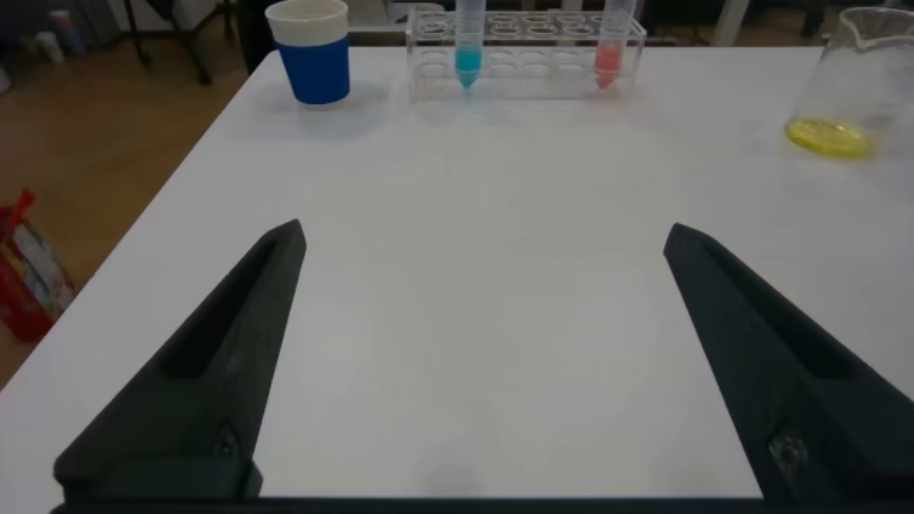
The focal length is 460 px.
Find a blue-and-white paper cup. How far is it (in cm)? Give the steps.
Pixel: (309, 26)
Endpoints: (281, 54), (347, 53)
Size in pixels = sqrt((347 - 281)**2 + (54 - 53)**2) = 66 px
Physical size ~ 6.3 cm
Distance from the camera = focal length * physical size / size in pixels = 460 * 6.3 / 66 = 43.9 cm
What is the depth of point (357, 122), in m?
0.467
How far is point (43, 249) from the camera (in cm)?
110.8
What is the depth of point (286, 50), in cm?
44.3
